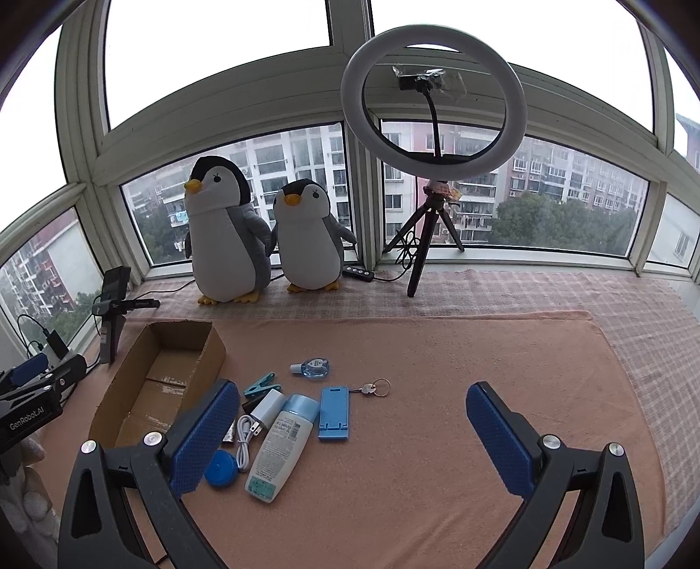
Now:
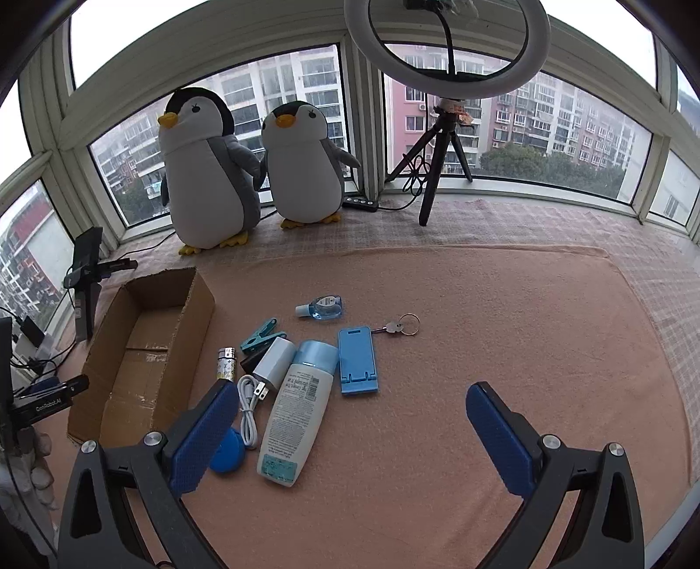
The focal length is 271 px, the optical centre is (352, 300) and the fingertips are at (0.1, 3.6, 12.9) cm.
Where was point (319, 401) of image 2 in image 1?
[298, 441]
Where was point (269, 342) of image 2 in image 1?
[266, 392]
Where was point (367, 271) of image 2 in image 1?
[354, 338]
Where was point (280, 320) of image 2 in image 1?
[277, 374]
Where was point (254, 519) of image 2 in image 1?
[236, 525]
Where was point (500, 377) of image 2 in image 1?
[455, 436]
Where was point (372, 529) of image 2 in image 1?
[327, 545]
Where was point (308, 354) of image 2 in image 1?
[295, 405]
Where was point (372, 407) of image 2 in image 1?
[342, 451]
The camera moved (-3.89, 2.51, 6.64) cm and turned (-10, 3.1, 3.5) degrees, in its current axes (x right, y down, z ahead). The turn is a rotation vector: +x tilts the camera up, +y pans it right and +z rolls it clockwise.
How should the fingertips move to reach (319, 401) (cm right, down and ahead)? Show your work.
Same point in image 1: (298, 441)
Lens distortion: too large to triangulate
Depth ≈ 22.8 cm
Right of the camera ≈ -3.0 cm
Down from the camera ≈ 9.0 cm
Offset = (right, down, depth) − fingertips = (-3.0, 9.0, 22.8) − (0.1, 3.6, 12.9) = (-3.1, 5.4, 9.9) cm
Would closing now pinch that exact spot? no
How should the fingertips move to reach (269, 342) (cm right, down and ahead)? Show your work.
Same point in image 1: (266, 392)
Lens distortion: too large to triangulate
Depth ≈ 28.2 cm
Right of the camera ≈ -9.1 cm
Down from the camera ≈ 4.6 cm
Offset = (right, down, depth) − fingertips = (-9.1, 4.6, 28.2) − (0.1, 3.6, 12.9) = (-9.2, 1.0, 15.3) cm
Would closing now pinch that exact spot? no
